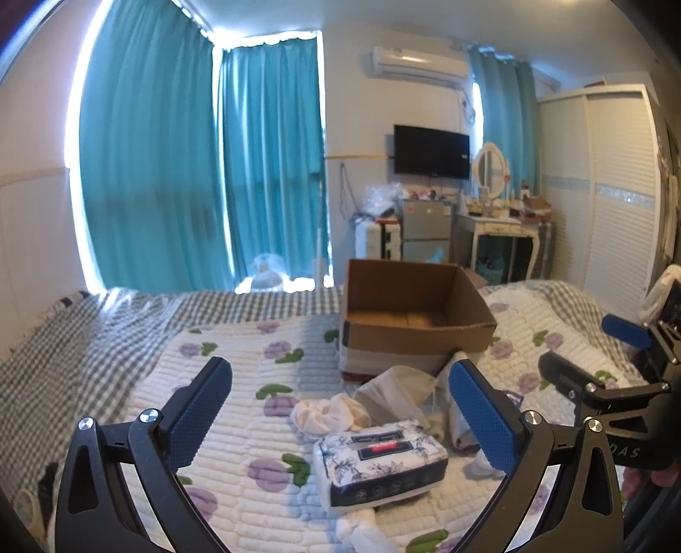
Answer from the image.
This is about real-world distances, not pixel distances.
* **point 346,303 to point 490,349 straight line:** 10.9 inches
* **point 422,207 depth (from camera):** 69.4 inches
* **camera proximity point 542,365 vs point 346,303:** point 542,365
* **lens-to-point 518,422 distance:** 2.4 inches
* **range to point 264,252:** 88.6 inches
